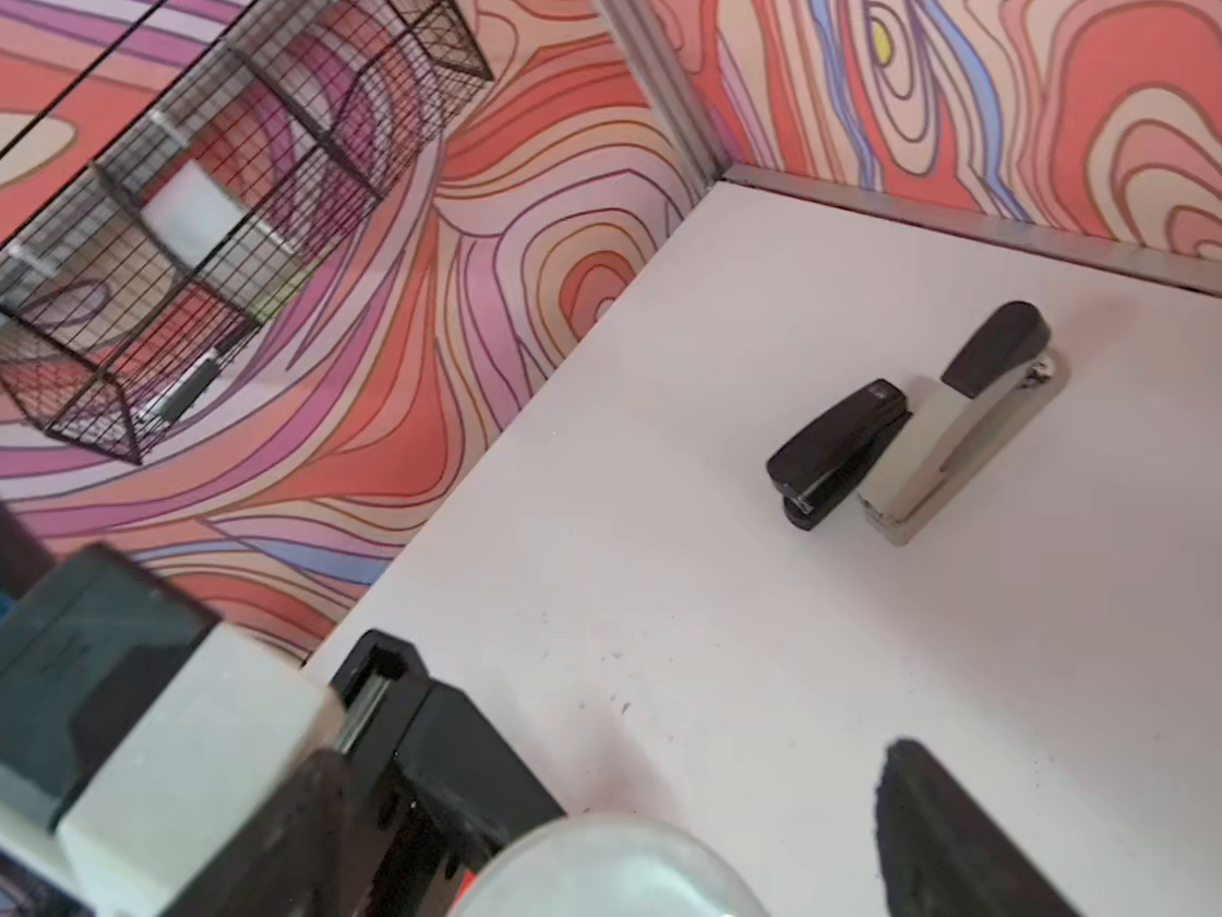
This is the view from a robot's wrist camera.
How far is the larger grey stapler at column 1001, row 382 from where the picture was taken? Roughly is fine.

Around 44 centimeters.

